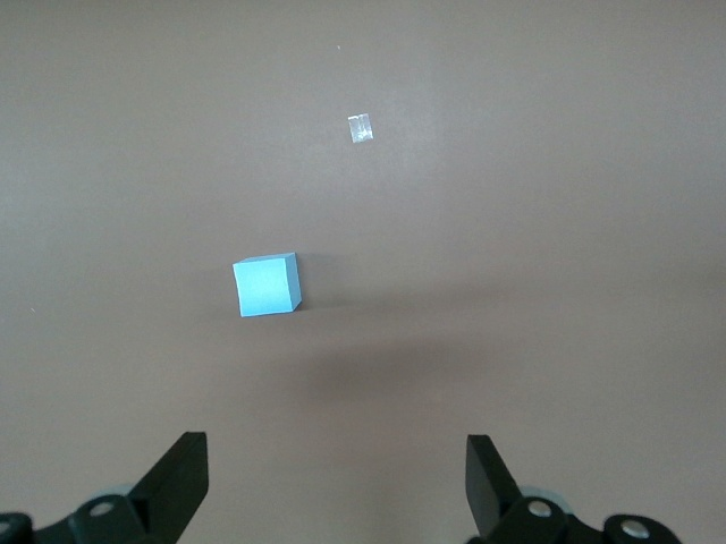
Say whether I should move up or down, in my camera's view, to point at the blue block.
Up in the wrist-cam view.
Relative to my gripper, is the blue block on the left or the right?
Hmm, left.
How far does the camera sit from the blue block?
0.489 meters, roughly.
